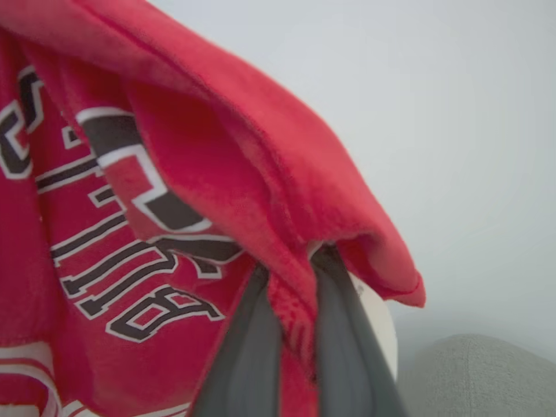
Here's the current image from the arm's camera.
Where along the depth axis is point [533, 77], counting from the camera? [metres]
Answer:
0.343 metres
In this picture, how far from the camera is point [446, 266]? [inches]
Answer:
18.3 inches
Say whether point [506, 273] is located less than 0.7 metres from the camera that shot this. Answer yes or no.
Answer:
yes
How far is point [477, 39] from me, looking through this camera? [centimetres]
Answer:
35.8 centimetres
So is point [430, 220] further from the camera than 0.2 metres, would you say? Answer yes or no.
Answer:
yes
